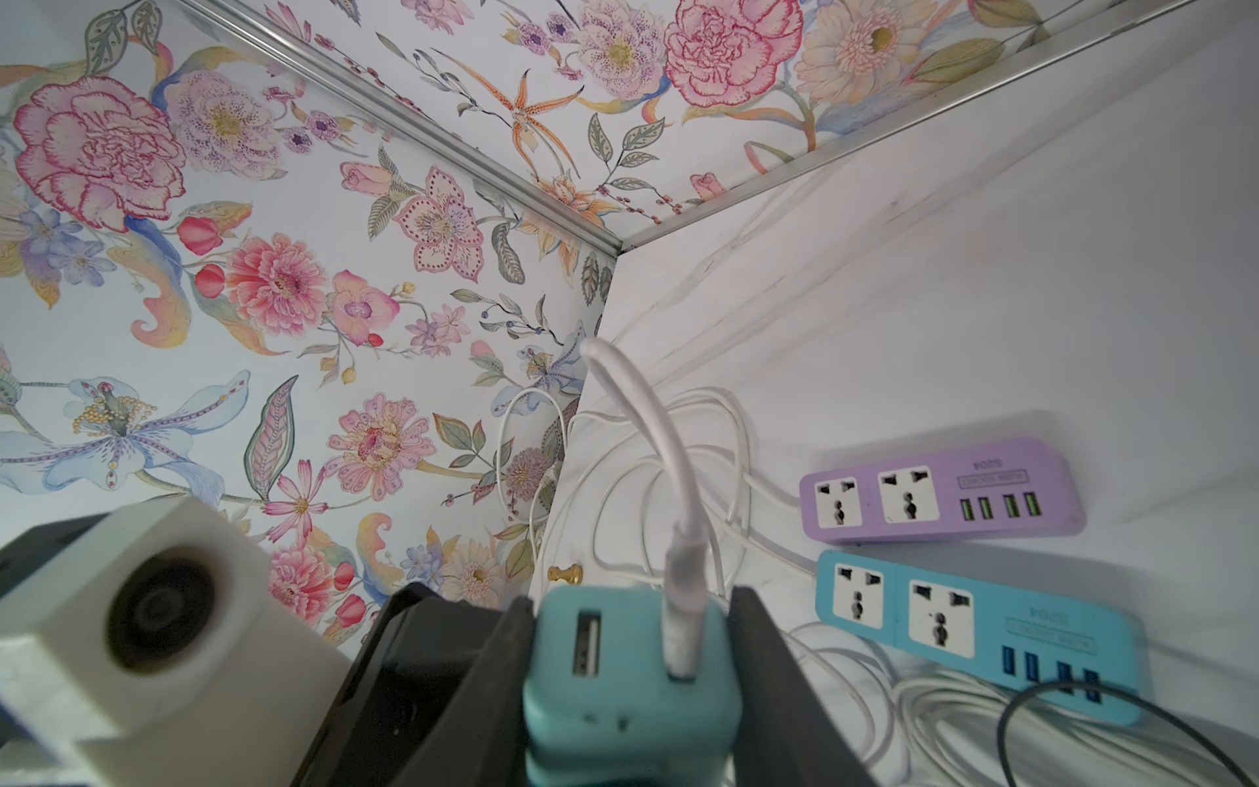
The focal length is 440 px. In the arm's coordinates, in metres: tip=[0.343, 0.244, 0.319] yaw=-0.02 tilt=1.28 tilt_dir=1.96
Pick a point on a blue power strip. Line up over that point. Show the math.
Blue power strip: pixel (973, 633)
Where the gripper would land: (1037, 680)
Offset right in the picture ≈ -0.020 m
Offset up in the picture ≈ 0.022 m
Picture right, in the arm's axes = (cos(yaw), sin(yaw)) = (cos(-0.02), sin(-0.02)) = (1.000, -0.020)
Picture up, in the arm's axes = (-sin(yaw), cos(yaw)) = (0.020, 1.000)
Move = offset right × picture right + offset up × picture up = -0.020 × (1.000, -0.020) + 0.022 × (0.020, 1.000) = (-0.020, 0.022) m
Goal = tip + move = (0.343, 0.244) + (-0.020, 0.022) = (0.323, 0.266) m
Distance to move = √((-0.020)² + 0.022²) = 0.030 m
Lined up to begin with (within 0.02 m)? 0.030 ≥ 0.02, so no
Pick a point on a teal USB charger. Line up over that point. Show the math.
Teal USB charger: pixel (628, 688)
Where the gripper would land: (1037, 680)
Offset right in the picture ≈ 0.014 m (measured parallel to the ground, though from here the point appears left of the landing spot)
Offset up in the picture ≈ -0.011 m
Picture right, in the arm's axes = (cos(yaw), sin(yaw)) = (cos(-0.02), sin(-0.02)) = (1.000, -0.020)
Picture up, in the arm's axes = (-sin(yaw), cos(yaw)) = (0.020, 1.000)
Move = offset right × picture right + offset up × picture up = 0.014 × (1.000, -0.020) + (-0.011) × (0.020, 1.000) = (0.014, -0.011) m
Goal = tip + move = (0.343, 0.244) + (0.014, -0.011) = (0.357, 0.233) m
Distance to move = √(0.014² + (-0.011)²) = 0.018 m
Lined up to begin with (within 0.02 m)? 0.018 < 0.02, so yes
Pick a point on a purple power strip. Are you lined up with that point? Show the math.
Purple power strip: pixel (940, 492)
Where the gripper would land: (1037, 680)
Offset right in the picture ≈ -0.008 m
Offset up in the picture ≈ 0.097 m
Picture right, in the arm's axes = (cos(yaw), sin(yaw)) = (cos(-0.02), sin(-0.02)) = (1.000, -0.020)
Picture up, in the arm's axes = (-sin(yaw), cos(yaw)) = (0.020, 1.000)
Move = offset right × picture right + offset up × picture up = -0.008 × (1.000, -0.020) + 0.097 × (0.020, 1.000) = (-0.006, 0.097) m
Goal = tip + move = (0.343, 0.244) + (-0.006, 0.097) = (0.337, 0.341) m
Distance to move = √((-0.006)² + 0.097²) = 0.097 m
Lined up (within 0.02 m)? 0.097 ≥ 0.02, so no
